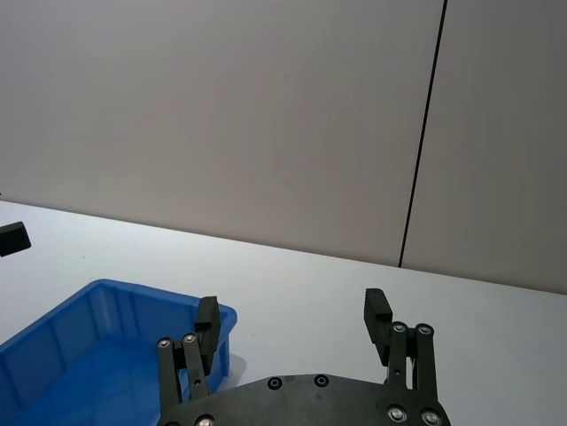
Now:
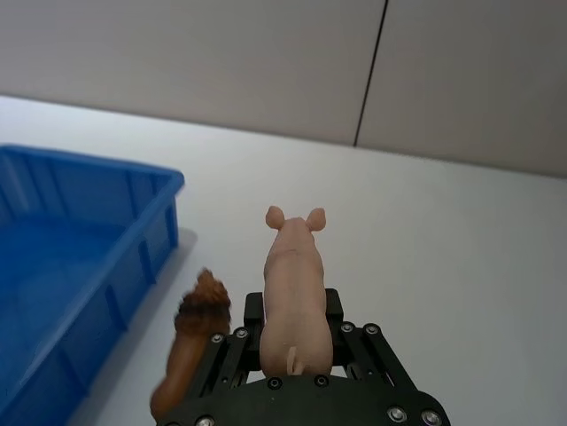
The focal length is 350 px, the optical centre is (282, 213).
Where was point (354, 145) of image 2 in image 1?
[399, 265]
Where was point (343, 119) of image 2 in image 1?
[386, 241]
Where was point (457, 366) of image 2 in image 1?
out of view
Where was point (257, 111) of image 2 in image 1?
[306, 233]
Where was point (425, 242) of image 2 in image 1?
[471, 380]
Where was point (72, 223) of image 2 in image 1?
[142, 345]
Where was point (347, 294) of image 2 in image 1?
out of view
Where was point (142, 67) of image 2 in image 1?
[210, 197]
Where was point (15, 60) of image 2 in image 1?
[115, 193]
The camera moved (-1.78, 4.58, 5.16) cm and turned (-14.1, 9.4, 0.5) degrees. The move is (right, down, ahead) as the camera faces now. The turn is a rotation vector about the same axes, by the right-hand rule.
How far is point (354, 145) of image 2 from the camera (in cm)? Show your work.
In image 1: (399, 265)
Lens distortion: small
Corrected for the turn = (399, 265) rotated by (14.1, -9.4, -0.5) degrees = (337, 177)
Shift in y = 177 - 145 = 32 px
Pixels from centre = 177 - 213 = -36 px
Depth = (focal length * move down - pixels from centre * move ahead) / shift = (350 * 4.58 - (-36) * 5.16) / 32 = (1603 - (-185.76)) / 32 = 1788.76 / 32 = 55.9 cm
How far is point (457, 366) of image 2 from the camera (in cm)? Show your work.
In image 1: out of view, so can't triangulate
Depth by eye ~ 25.5 cm
